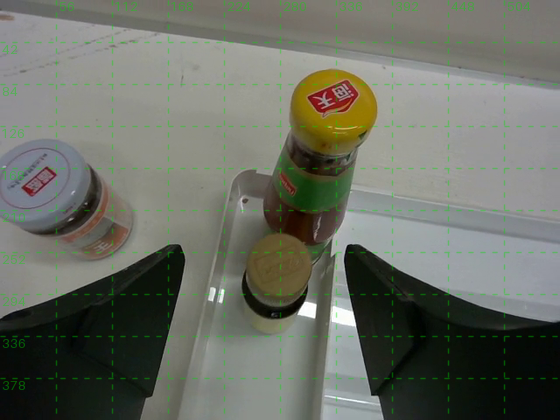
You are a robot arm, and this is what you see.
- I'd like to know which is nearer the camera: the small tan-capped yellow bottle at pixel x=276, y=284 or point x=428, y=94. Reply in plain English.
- The small tan-capped yellow bottle at pixel x=276, y=284 is closer to the camera.
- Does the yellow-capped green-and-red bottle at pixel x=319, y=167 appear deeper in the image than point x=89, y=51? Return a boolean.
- False
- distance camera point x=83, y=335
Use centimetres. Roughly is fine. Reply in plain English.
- Estimated at 8 centimetres.
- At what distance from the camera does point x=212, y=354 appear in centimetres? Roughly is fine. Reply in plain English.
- Somewhere near 27 centimetres.
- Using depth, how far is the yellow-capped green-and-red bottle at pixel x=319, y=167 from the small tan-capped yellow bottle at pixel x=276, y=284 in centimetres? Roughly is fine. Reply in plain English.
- ~5 centimetres
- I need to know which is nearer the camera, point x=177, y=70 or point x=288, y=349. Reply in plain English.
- Point x=288, y=349.
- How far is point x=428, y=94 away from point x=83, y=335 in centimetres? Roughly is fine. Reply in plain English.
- Close to 40 centimetres.
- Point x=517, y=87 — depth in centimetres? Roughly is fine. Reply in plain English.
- 39 centimetres or so.
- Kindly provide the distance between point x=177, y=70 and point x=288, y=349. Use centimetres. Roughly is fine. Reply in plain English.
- Looks like 31 centimetres.
